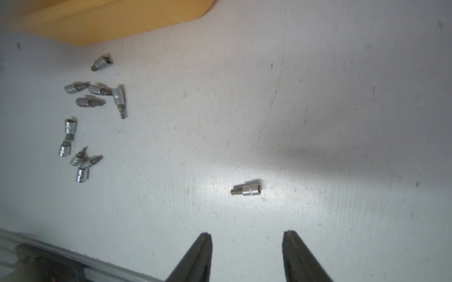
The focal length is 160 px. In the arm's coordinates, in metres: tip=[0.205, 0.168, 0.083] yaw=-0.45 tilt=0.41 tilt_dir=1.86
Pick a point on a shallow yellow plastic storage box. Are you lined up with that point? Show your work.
Shallow yellow plastic storage box: at (73, 21)
Going straight down, the gripper lands at: (255, 188)
Error right in the image ≈ -0.160 m
Error up in the image ≈ 0.142 m
Image right, in the arm's axes = (cos(yaw), sin(yaw)) = (cos(-0.45), sin(-0.45)) = (0.900, -0.435)
Image up, in the arm's axes = (-sin(yaw), cos(yaw)) = (0.435, 0.900)
Move = error right × image right + error up × image up = -0.160 × (0.900, -0.435) + 0.142 × (0.435, 0.900) = (-0.082, 0.197) m
Target = tip + move = (0.205, 0.168) + (-0.082, 0.197) = (0.123, 0.365) m
Length of the move = √((-0.082)² + 0.197²) = 0.213 m
Lined up (within 0.02 m)? 0.213 ≥ 0.02, so no
